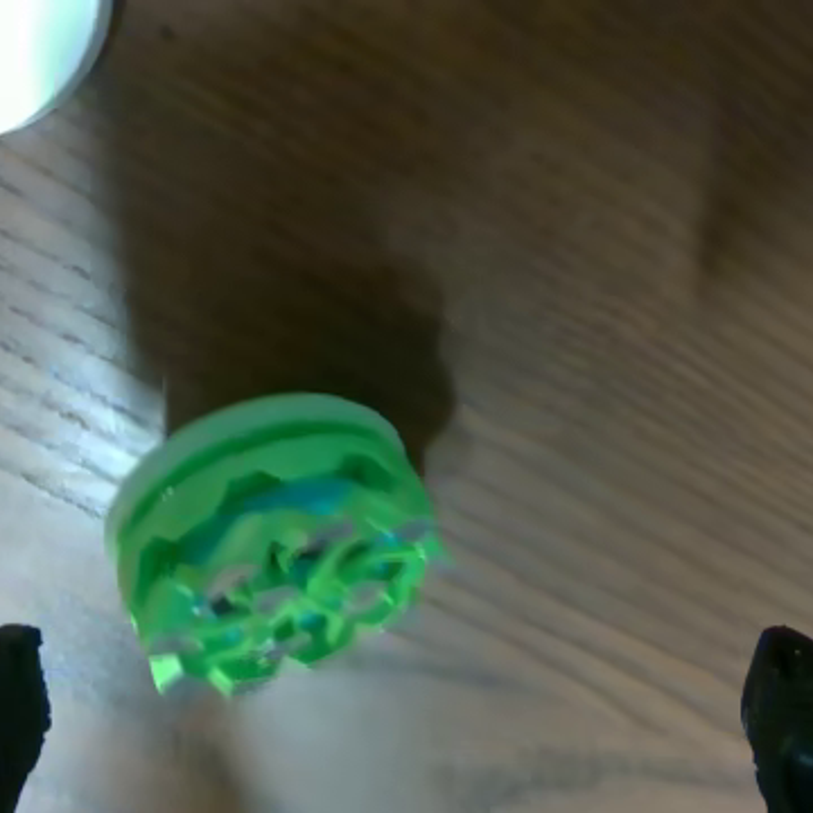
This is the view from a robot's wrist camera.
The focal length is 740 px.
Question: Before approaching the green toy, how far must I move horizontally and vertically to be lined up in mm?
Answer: 14 mm to the left; 14 mm up

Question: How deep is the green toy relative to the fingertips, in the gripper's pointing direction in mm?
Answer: 10 mm

